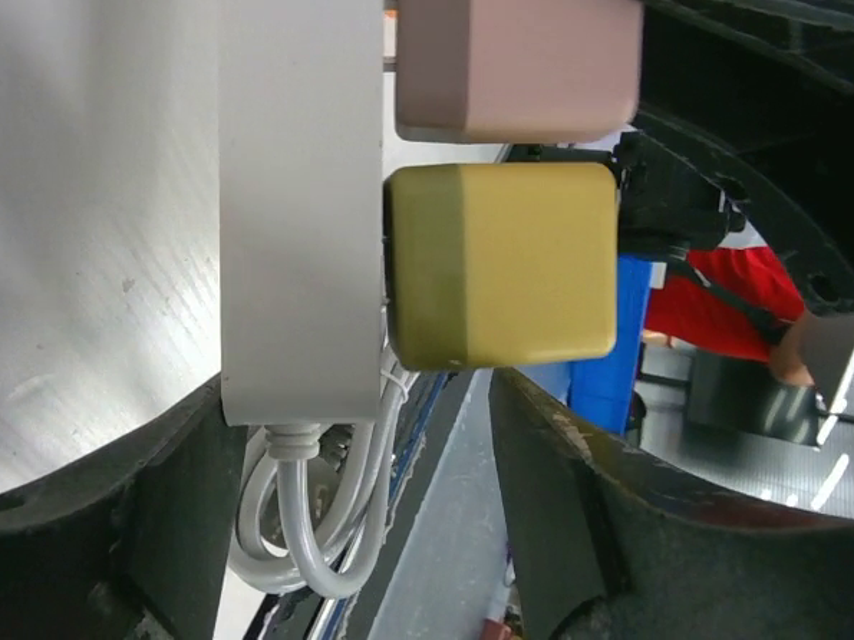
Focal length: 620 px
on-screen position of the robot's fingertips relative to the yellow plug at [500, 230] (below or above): below
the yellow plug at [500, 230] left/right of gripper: right
